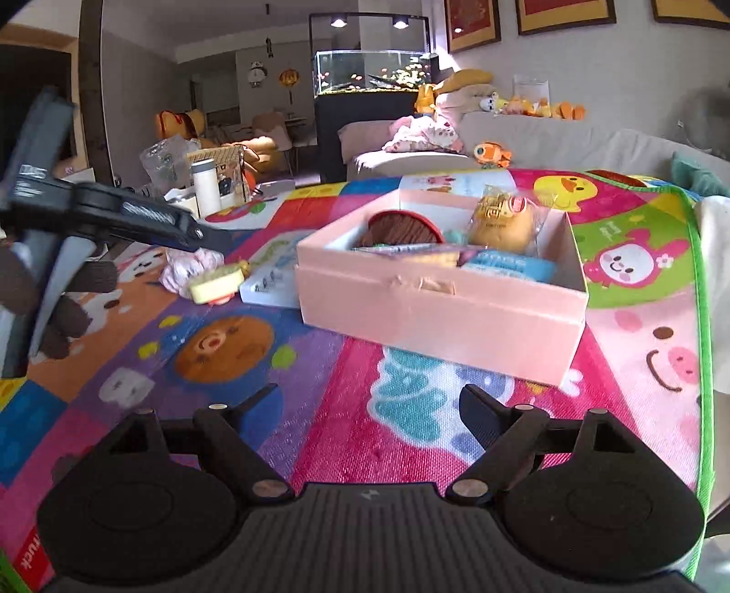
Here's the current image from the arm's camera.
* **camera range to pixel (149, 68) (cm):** 271.1
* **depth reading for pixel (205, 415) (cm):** 8.1
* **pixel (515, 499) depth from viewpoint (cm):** 5.1
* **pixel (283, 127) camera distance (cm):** 348.7
